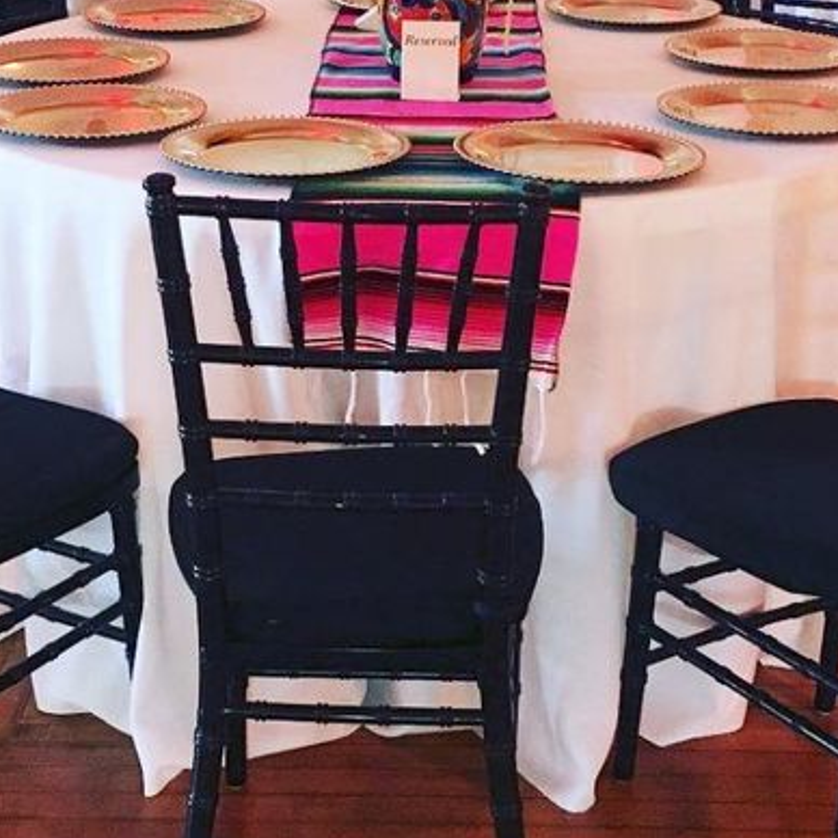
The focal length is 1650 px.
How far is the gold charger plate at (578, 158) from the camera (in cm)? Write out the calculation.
Edge pixels: (454, 142), (702, 165)
True size ≈ 32.1 cm
Apparent size = √((702 - 454)² + (165 - 142)²) = 249 px
Distance = focal length × true size / apparent size = 1650 × 32.1 / 249 = 212.7 cm
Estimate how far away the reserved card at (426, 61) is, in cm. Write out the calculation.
Edge pixels: (430, 19), (430, 102)
True size ≈ 11.9 cm
Apparent size = 102 - 19 = 83 px
Distance = focal length × true size / apparent size = 1650 × 11.9 / 83 = 236.6 cm
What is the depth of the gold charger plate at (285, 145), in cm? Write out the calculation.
Edge pixels: (164, 154), (409, 143)
True size ≈ 31.6 cm
Apparent size = √((409 - 164)² + (154 - 143)²) = 245 px
Distance = focal length × true size / apparent size = 1650 × 31.6 / 245 = 212.8 cm
